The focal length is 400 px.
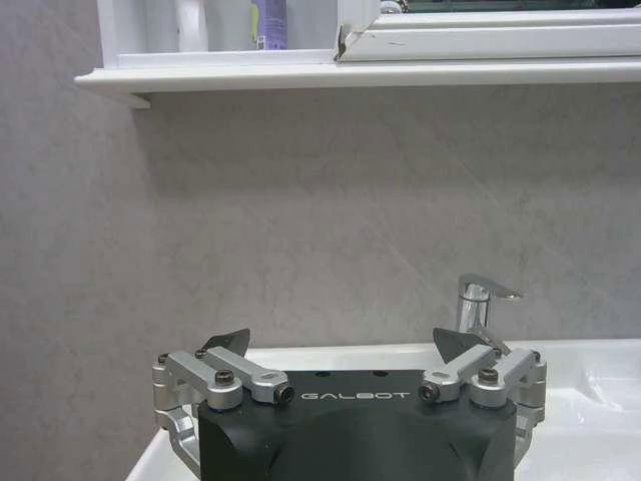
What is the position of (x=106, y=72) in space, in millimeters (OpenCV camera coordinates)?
(-246, -197, 447)

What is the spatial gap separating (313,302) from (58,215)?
40.6 cm

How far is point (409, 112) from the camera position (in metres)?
0.565

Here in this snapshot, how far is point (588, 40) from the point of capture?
449 mm

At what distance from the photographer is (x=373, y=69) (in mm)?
448

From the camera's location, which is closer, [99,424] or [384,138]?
[384,138]

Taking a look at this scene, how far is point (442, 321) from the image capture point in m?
0.613

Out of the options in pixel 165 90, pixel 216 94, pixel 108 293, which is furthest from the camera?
pixel 108 293

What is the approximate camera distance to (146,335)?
616 millimetres

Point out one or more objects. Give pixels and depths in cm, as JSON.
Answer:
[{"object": "tap", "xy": [480, 306], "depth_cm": 51.3}]

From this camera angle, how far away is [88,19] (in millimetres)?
549

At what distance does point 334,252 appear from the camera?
1.953ft

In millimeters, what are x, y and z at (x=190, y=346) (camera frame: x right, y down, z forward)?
(-206, 158, 618)

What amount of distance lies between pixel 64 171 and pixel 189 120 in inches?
8.00

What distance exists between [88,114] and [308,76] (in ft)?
1.127

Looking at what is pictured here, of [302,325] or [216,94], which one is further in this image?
[302,325]

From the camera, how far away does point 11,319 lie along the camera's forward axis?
2.013ft

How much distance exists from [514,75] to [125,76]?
0.445 meters
